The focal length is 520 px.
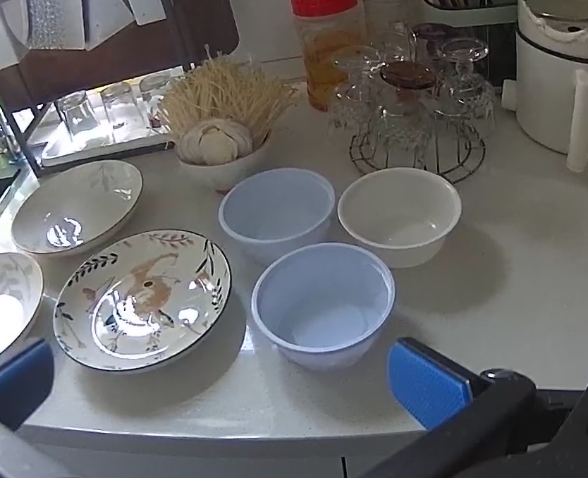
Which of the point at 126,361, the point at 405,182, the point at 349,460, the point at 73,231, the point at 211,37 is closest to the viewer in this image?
the point at 349,460

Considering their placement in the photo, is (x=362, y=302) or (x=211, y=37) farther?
(x=211, y=37)

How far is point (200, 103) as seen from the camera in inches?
23.74

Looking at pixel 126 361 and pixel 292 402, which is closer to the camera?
pixel 292 402

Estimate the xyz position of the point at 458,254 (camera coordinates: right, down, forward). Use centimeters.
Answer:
(16.4, 1.6, 50.1)

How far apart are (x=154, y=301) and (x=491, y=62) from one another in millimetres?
551

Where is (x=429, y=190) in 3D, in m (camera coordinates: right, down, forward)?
(0.140, -0.048, 0.524)

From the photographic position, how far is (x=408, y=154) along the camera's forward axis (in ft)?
1.88

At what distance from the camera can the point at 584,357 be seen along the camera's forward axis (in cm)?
39.0

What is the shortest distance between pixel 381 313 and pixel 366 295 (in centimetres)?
4.0

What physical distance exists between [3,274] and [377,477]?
61.3 cm

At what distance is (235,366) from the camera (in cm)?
44.5

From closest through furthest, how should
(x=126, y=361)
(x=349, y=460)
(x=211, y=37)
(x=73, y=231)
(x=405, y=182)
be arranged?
1. (x=349, y=460)
2. (x=126, y=361)
3. (x=405, y=182)
4. (x=73, y=231)
5. (x=211, y=37)

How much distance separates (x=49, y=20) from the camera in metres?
0.60

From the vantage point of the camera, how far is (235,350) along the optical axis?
1.504 ft

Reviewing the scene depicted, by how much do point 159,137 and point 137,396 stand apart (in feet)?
1.36

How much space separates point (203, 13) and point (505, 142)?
446 mm

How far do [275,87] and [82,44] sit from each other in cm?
27.4

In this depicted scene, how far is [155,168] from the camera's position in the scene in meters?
0.71

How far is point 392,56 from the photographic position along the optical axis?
1.864ft

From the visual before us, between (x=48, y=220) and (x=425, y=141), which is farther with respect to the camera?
(x=48, y=220)

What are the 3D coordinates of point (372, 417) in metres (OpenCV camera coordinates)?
(0.064, 0.140, 0.390)

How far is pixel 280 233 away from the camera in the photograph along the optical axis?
564mm
